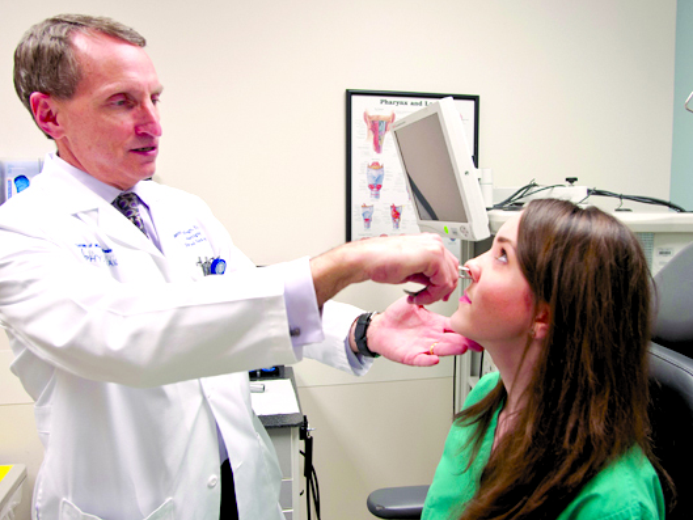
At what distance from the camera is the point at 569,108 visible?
2519 millimetres

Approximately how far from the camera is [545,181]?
2.54 metres

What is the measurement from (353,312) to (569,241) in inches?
20.2

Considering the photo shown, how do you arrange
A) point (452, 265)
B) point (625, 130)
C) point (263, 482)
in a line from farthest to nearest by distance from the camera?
1. point (625, 130)
2. point (263, 482)
3. point (452, 265)

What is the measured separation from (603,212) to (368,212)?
146cm

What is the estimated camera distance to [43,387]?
94 centimetres

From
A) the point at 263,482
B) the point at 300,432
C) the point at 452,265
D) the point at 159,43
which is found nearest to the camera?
the point at 452,265

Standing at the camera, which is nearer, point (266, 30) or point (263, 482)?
point (263, 482)

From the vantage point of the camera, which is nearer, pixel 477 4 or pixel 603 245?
pixel 603 245

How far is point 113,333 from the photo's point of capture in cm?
70

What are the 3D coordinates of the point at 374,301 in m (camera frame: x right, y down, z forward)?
(0.13, 0.19, 2.41)

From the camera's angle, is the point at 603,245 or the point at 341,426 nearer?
the point at 603,245

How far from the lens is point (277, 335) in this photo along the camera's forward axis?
28.3 inches

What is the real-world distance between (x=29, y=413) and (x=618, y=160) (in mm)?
2921

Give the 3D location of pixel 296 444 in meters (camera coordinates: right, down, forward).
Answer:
(-0.15, 0.56, 1.55)

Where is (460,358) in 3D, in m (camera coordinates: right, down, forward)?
(0.52, 0.45, 2.35)

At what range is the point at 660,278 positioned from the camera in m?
1.07

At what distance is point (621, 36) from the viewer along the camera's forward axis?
8.28 ft

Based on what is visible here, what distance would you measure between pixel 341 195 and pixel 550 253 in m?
1.50

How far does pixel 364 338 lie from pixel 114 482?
0.56m

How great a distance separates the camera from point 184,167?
7.16 ft

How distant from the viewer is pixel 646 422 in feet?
2.86

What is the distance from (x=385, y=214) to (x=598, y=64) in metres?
1.26
